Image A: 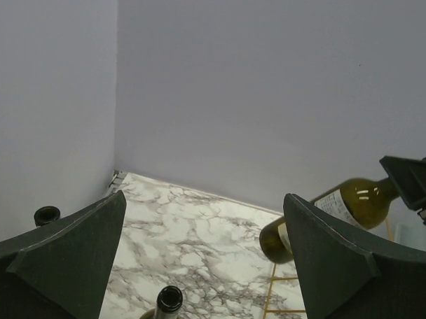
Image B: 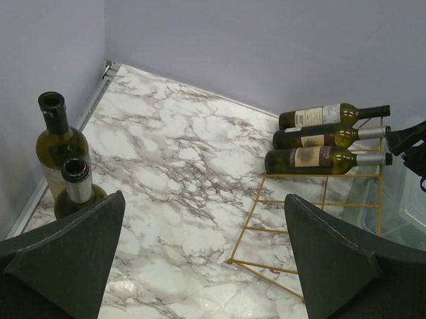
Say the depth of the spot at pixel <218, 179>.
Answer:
The scene depth at the spot at pixel <218, 179> is 70.8 cm.
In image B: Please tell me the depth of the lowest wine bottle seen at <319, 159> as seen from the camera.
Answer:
The lowest wine bottle seen at <319, 159> appears at a camera distance of 64.6 cm.
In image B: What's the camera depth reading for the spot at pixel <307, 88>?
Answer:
The depth of the spot at pixel <307, 88> is 83.0 cm.
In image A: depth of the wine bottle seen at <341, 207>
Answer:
The wine bottle seen at <341, 207> sits 37.5 cm from the camera.
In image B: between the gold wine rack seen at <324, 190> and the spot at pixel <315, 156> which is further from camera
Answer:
Measured from the camera, the farther of the gold wine rack seen at <324, 190> and the spot at pixel <315, 156> is the gold wine rack seen at <324, 190>.
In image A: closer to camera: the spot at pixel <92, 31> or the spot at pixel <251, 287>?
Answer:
Between the spot at pixel <251, 287> and the spot at pixel <92, 31>, the nearer to the camera turns out to be the spot at pixel <92, 31>.
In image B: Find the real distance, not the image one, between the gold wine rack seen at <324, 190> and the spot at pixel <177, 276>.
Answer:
The gold wine rack seen at <324, 190> and the spot at pixel <177, 276> sit about 48.8 cm from each other.
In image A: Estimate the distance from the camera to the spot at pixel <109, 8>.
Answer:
The depth of the spot at pixel <109, 8> is 59.9 cm.
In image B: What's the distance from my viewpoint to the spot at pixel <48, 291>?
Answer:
The spot at pixel <48, 291> sits 8.2 cm from the camera.
